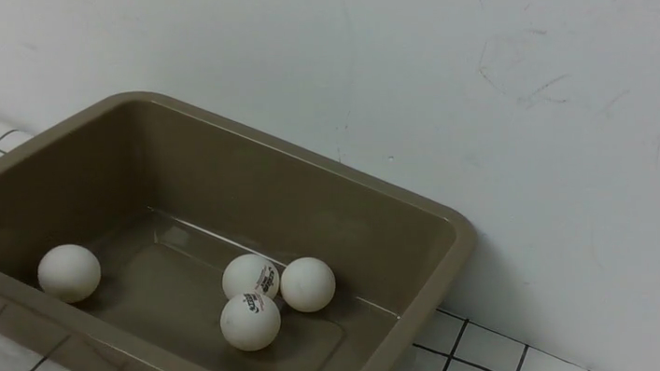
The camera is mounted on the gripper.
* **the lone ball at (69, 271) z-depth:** 582 millimetres
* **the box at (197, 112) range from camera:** 642 millimetres
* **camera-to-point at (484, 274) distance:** 597 millimetres
